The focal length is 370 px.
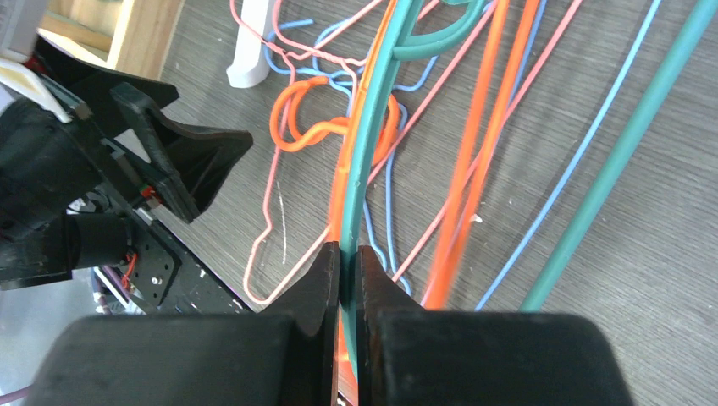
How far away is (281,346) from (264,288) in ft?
1.104

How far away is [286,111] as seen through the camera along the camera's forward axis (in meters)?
0.335

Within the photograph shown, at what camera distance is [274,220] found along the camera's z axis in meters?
0.349

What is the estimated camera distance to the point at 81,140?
196 millimetres

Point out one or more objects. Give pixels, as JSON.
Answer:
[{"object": "thick teal plastic hanger", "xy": [366, 152]}]

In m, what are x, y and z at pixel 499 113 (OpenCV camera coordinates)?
(0.101, -0.065, 0.254)

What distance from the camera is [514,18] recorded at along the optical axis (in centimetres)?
25.1

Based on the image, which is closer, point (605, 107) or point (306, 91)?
point (605, 107)

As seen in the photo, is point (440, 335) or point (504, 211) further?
point (504, 211)

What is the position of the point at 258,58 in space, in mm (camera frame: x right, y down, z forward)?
(-87, -136, 332)

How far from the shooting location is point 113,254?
41.5 cm

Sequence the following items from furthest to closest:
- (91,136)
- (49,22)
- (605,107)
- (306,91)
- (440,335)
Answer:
(49,22) → (306,91) → (605,107) → (91,136) → (440,335)

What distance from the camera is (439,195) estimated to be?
276 mm

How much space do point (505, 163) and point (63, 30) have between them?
49.7 centimetres

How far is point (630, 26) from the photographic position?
22.1cm

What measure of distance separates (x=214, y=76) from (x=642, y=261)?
0.401 meters

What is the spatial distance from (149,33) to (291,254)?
0.946 feet

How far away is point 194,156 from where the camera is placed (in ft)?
0.799
